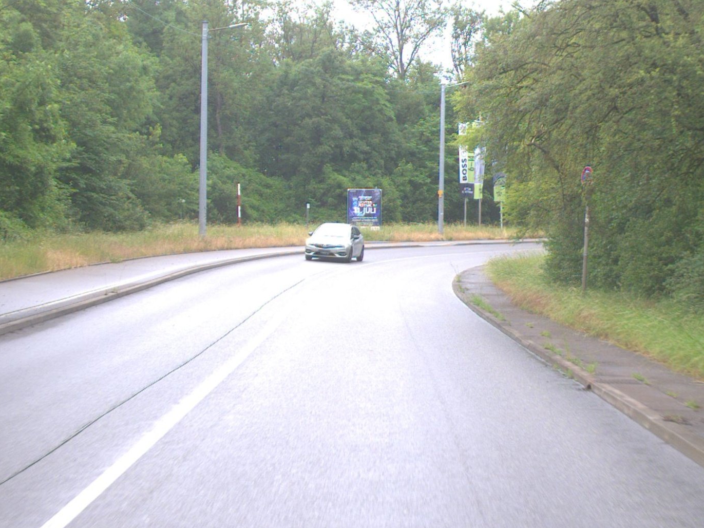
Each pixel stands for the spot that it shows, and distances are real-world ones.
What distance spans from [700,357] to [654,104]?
8.70 m

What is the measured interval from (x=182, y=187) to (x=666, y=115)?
160ft

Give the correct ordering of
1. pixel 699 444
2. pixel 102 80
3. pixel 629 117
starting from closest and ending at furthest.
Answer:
pixel 699 444
pixel 629 117
pixel 102 80

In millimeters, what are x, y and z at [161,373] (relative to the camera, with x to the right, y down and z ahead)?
(-2088, 1188, 19351)

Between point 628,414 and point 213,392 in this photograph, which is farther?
point 213,392

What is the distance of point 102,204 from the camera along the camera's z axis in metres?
66.1

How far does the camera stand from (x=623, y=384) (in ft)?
59.8

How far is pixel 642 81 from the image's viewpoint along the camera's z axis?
28.7 metres

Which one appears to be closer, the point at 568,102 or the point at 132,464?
the point at 132,464

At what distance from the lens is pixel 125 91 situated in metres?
65.2

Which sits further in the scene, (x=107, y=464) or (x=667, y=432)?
(x=667, y=432)

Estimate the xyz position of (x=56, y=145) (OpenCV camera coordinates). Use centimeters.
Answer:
(-890, -355, 5332)

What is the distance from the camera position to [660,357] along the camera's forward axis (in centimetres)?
2328

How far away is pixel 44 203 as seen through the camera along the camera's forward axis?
52.8 metres

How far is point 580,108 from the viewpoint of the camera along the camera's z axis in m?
35.2

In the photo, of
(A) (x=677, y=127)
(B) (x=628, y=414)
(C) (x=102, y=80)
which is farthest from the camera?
(C) (x=102, y=80)

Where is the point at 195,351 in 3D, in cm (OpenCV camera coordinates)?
(-203, 113, 2295)

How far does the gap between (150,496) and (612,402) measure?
771 cm

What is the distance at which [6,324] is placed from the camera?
24.8m

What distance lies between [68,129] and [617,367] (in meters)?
38.7

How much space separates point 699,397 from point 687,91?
1197 centimetres

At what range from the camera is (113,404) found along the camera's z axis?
16.0m

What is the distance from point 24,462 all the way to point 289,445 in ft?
7.13
